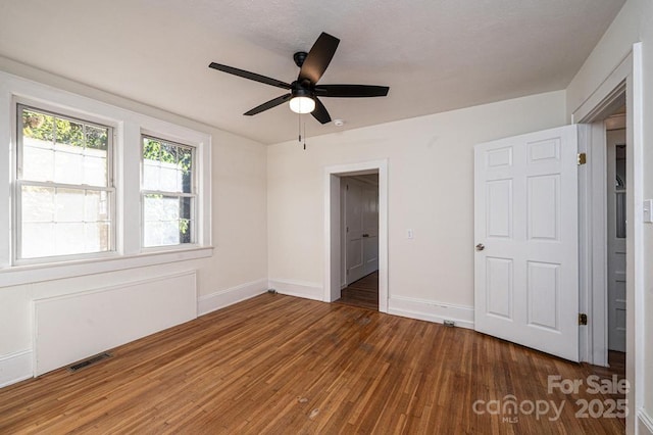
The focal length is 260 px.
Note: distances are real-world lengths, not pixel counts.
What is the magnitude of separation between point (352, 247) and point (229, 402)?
3.66m

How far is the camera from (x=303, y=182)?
14.0 ft

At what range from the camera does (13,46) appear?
196cm

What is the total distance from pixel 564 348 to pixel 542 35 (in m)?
2.57

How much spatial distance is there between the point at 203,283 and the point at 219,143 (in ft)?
6.51

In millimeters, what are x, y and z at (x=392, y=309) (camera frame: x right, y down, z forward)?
(880, 1235, 3521)

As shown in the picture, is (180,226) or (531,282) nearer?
(531,282)

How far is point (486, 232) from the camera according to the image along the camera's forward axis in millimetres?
2852

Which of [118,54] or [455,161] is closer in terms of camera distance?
[118,54]

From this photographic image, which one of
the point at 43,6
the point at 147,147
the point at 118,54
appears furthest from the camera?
the point at 147,147

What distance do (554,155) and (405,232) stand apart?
167cm

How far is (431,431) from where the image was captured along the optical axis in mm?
1596

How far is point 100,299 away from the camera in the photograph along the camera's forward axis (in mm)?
2578

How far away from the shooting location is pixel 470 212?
3.08m

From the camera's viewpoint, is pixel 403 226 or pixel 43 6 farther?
pixel 403 226

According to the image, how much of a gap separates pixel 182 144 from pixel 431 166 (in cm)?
323

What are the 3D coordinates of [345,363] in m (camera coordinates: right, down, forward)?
(0.17, 1.30, 2.36)

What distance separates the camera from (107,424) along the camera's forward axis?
1.67 meters

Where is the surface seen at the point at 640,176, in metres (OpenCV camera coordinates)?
(1.71, -0.23, 1.44)

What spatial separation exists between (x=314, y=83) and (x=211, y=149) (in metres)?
2.36

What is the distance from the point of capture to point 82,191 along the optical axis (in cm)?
262

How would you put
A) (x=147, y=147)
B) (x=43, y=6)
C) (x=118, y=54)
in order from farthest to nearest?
(x=147, y=147)
(x=118, y=54)
(x=43, y=6)

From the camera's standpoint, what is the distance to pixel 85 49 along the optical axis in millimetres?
1987
